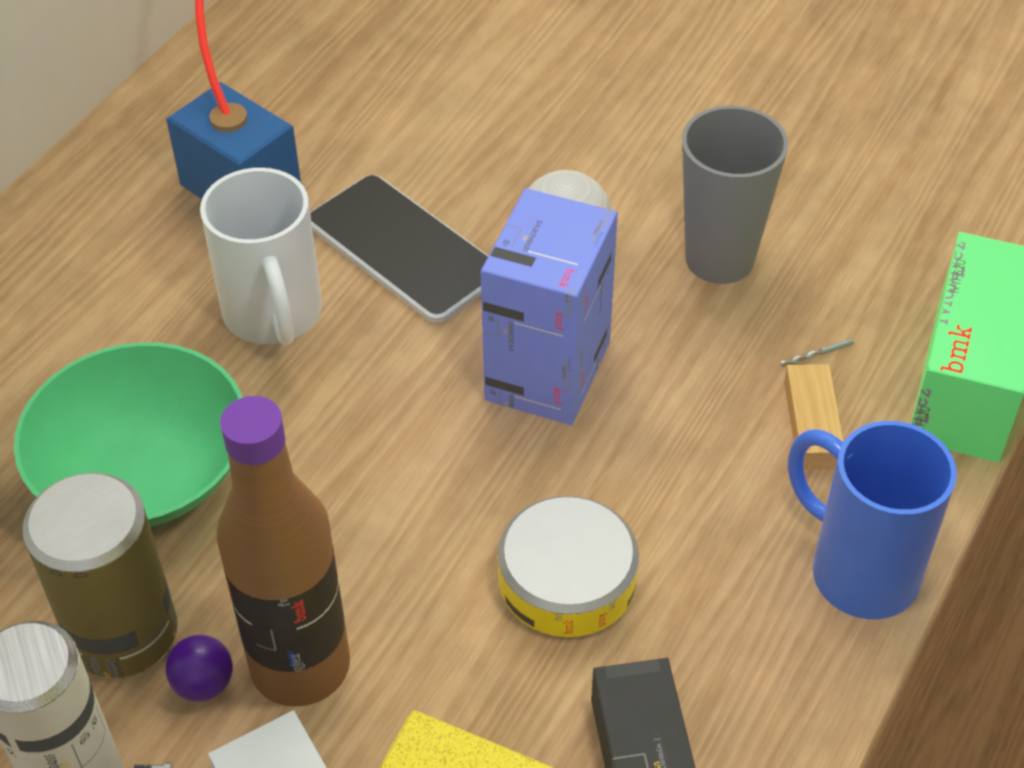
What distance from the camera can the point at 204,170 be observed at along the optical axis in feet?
3.972

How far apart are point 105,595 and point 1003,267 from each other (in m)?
0.607

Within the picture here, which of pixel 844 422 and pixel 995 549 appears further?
pixel 995 549

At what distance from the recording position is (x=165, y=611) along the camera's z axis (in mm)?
972

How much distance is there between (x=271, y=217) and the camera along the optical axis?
45.39 inches

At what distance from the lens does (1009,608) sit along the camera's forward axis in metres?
1.783

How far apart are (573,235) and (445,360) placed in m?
0.153

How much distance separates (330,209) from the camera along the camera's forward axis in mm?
1226

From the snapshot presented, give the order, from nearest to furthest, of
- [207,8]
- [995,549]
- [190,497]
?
[190,497]
[207,8]
[995,549]

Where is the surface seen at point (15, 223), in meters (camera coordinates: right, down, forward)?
(-0.366, -0.118, 1.230)

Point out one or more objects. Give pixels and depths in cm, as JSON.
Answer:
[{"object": "phone", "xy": [402, 247], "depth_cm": 120.0}, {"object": "ball", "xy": [199, 668], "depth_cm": 94.8}]

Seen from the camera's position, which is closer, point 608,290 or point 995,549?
point 608,290

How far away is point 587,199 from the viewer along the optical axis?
3.788 ft

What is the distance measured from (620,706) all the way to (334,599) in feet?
0.557

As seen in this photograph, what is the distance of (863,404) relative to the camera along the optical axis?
1.115 metres

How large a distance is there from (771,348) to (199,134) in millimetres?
432

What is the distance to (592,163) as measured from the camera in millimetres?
1268

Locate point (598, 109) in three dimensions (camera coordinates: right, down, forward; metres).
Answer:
(0.068, -0.215, 1.307)
